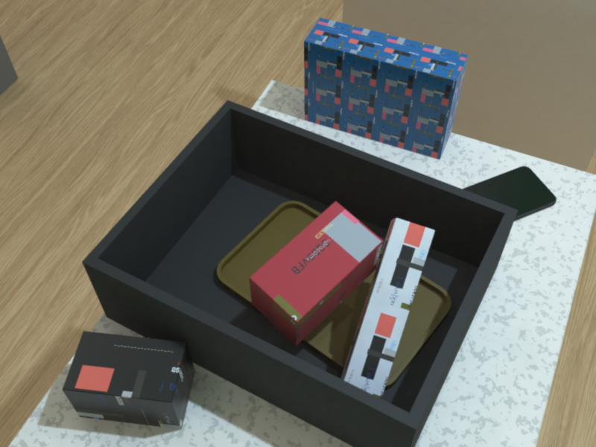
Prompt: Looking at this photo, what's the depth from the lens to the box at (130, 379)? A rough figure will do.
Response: 74 cm

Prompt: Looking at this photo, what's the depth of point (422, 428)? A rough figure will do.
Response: 77 cm

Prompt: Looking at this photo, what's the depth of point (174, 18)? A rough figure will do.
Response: 244 cm

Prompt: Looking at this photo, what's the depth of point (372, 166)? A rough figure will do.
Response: 87 cm

